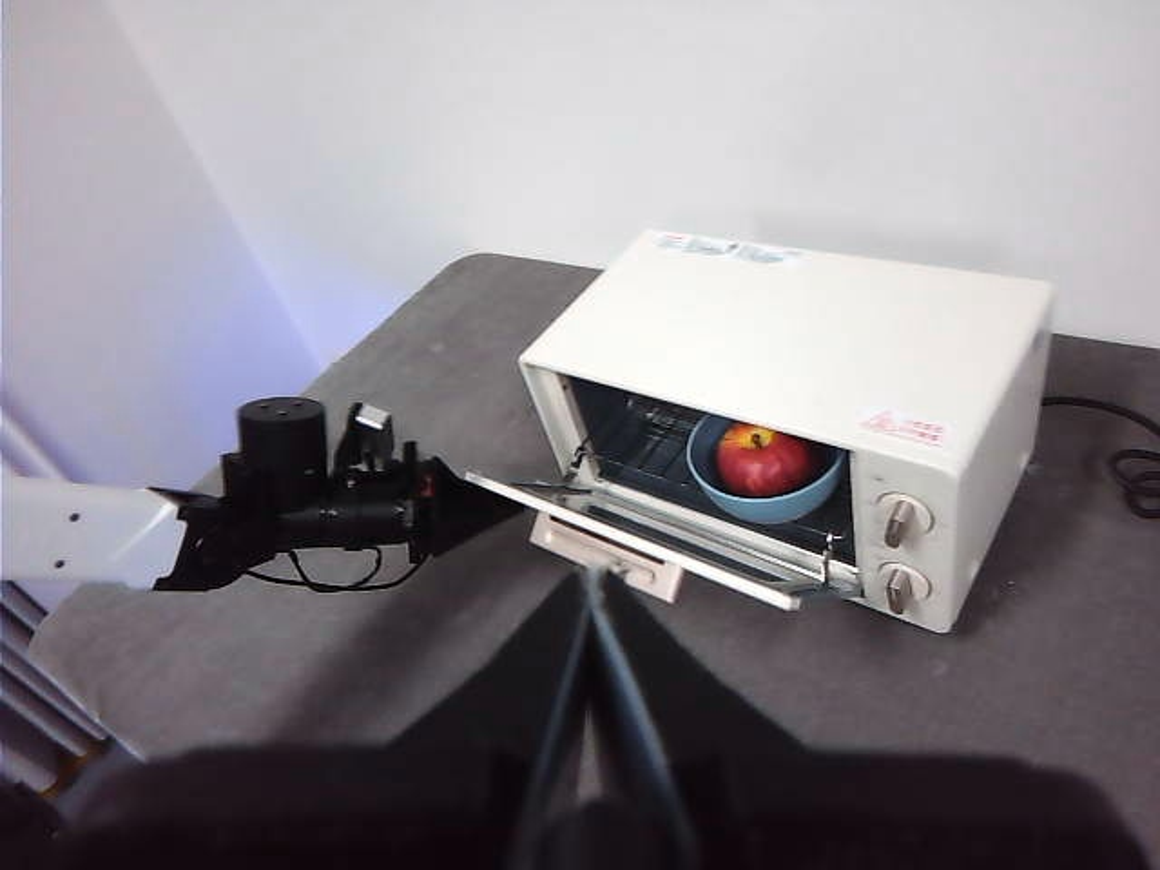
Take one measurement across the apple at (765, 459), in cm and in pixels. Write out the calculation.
Physical size ≈ 7.6 cm
Opposite edges: (716, 459), (816, 459)
Size in the image = 816 - 716 = 100 px
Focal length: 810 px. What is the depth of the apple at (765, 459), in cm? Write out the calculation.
Distance = focal length · physical size / size in the image = 810 · 7.6 / 100 = 61.6 cm
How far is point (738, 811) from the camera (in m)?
0.053
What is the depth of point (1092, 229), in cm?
74.9
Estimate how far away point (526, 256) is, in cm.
118.4
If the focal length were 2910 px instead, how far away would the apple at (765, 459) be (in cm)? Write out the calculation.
Distance = focal length · physical size / size in the image = 2910 · 7.6 / 100 = 221.2 cm
